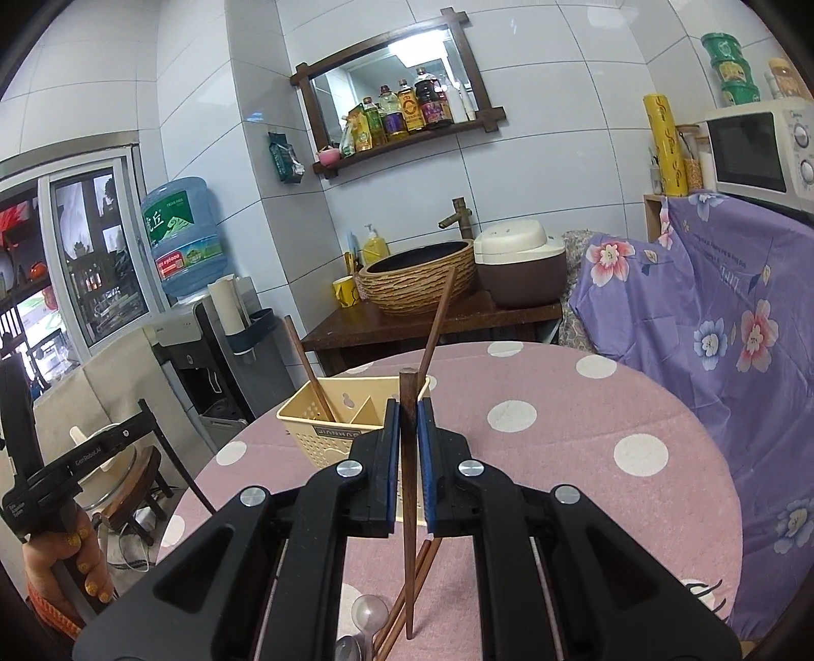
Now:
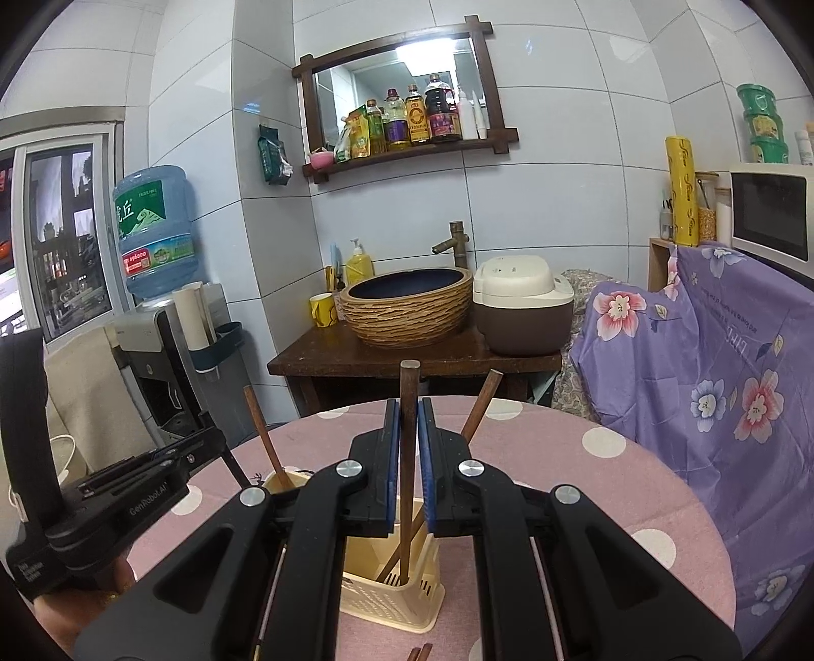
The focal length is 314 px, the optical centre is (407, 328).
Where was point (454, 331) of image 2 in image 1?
[464, 293]
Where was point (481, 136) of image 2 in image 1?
[471, 118]
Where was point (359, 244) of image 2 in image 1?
[373, 229]
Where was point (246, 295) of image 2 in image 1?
[274, 284]
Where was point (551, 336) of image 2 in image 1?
[548, 285]
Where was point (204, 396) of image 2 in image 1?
[242, 377]
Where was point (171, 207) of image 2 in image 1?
[198, 213]
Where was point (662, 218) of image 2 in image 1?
[652, 174]
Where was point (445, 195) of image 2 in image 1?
[446, 175]
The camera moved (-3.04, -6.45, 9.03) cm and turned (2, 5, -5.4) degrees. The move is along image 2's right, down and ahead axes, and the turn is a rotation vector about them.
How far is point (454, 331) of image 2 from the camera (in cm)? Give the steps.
Match in image 1: (464, 293)
Lens distortion: small
Corrected for the turn = (464, 293) rotated by (-2, -5, 5.4) degrees = (438, 309)
Parallax in y = 309 − 331 = -22 px
Pixels from centre = 309 − 328 = -19 px
Depth = (focal length × move down − pixels from centre × move ahead) / parallax = (314 × (-6.45) − (-19) × 9.03) / (-22) = (-2025.3 − (-171.57)) / (-22) = -1853.73 / (-22) = 84.3 cm
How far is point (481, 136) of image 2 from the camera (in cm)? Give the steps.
Match in image 1: (471, 118)
Lens distortion: too large to triangulate
Estimated depth ≈ 85.0 cm
